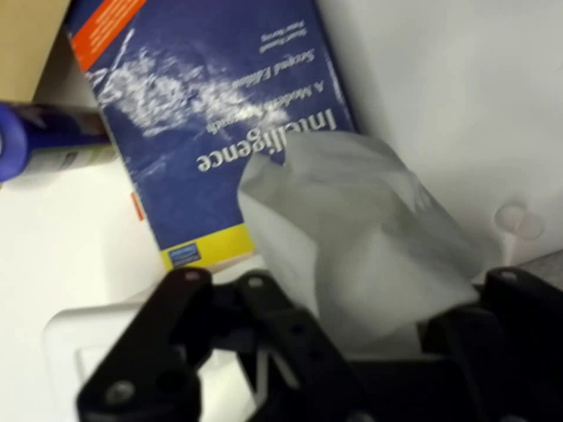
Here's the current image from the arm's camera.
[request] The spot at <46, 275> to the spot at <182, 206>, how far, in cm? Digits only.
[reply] 18.1
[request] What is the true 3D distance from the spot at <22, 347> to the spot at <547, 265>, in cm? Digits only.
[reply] 48.4
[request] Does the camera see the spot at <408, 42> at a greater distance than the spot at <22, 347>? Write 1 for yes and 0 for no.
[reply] 0
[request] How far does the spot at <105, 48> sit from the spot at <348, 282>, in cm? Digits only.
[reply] 27.6
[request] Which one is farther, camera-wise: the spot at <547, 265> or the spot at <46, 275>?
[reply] spot at <46, 275>
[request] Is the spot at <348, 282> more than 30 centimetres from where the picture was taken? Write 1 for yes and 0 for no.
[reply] 0
